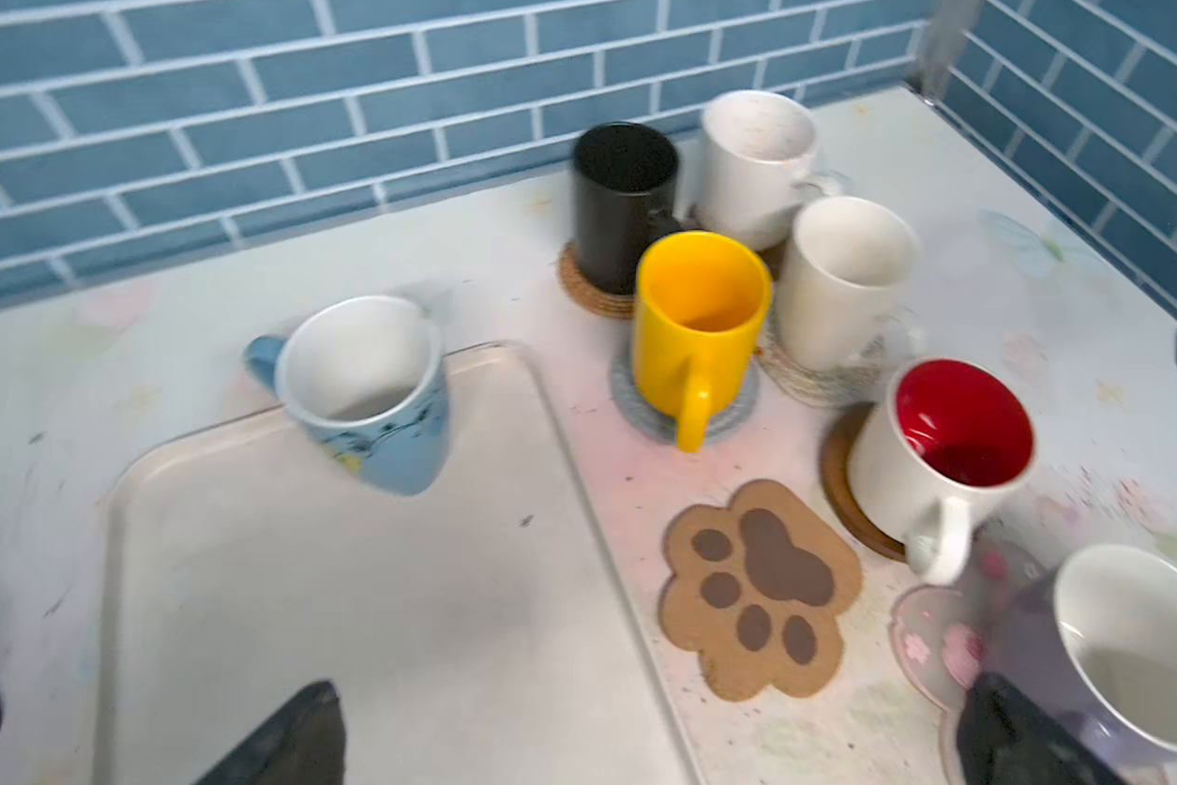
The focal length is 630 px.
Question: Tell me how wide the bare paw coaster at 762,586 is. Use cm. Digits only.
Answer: 11.3

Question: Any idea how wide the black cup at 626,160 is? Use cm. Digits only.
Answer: 7.3

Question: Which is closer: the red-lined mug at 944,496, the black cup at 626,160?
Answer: red-lined mug

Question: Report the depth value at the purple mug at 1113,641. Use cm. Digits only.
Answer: 36.0

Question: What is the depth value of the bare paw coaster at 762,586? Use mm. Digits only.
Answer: 382

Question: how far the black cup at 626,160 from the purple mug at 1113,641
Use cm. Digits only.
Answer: 43.2

